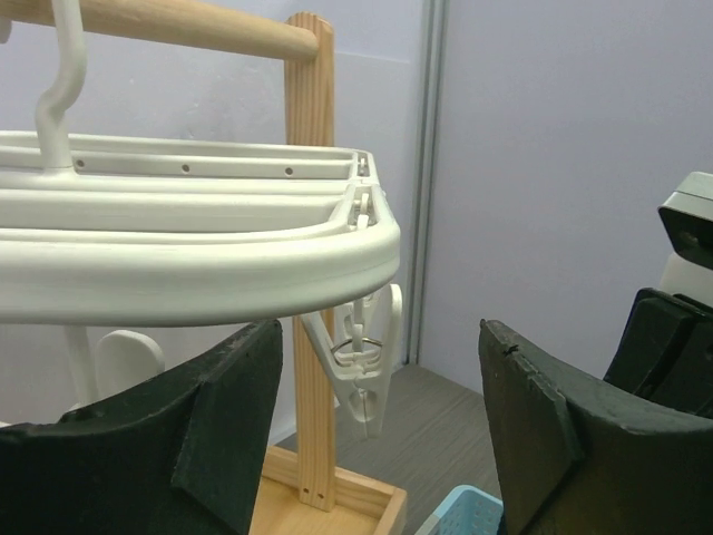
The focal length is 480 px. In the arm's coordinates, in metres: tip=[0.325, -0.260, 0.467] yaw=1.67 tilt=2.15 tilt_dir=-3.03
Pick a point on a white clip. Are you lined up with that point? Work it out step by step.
White clip: pixel (359, 368)
Spot straight below the gripper: (378, 368)
Error right in the image ≈ -0.006 m
Error up in the image ≈ -0.003 m
Image right, in the arm's axes = (cos(yaw), sin(yaw)) = (cos(1.67), sin(1.67)) = (-0.099, 0.995)
Image up, in the arm's axes = (-sin(yaw), cos(yaw)) = (-0.995, -0.099)
Move = error right × image right + error up × image up = -0.006 × (-0.099, 0.995) + (-0.003) × (-0.995, -0.099) = (0.004, -0.006) m
Goal = tip + move = (0.325, -0.260) + (0.004, -0.006) = (0.329, -0.266) m
Length of the move = √(0.004² + (-0.006)²) = 0.007 m
Lined up (within 0.02 m)? 0.007 < 0.02, so yes
